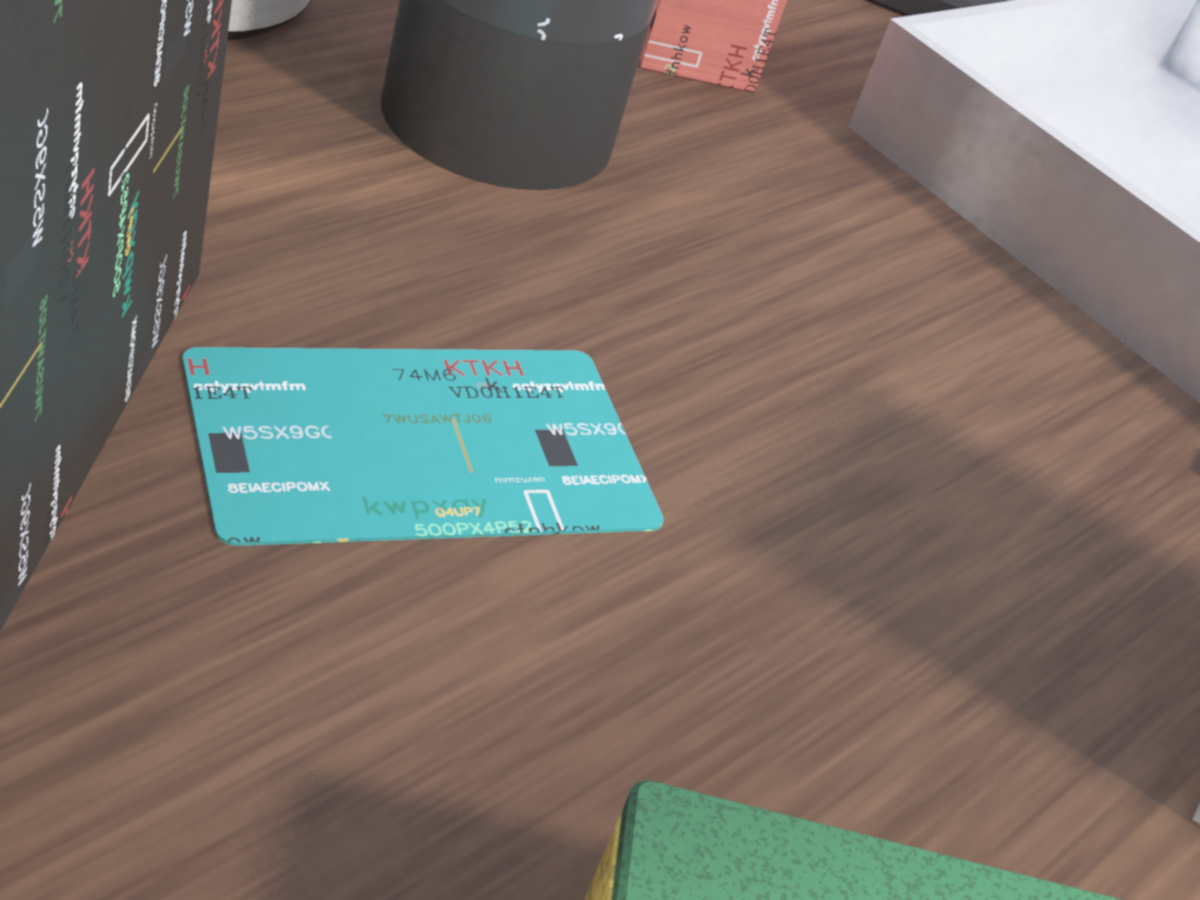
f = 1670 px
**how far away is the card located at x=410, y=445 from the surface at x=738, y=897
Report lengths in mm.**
134

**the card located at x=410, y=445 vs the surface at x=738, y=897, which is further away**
card located at x=410, y=445

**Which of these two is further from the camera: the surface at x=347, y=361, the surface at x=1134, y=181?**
surface at x=1134, y=181

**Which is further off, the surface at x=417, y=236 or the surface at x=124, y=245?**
surface at x=417, y=236

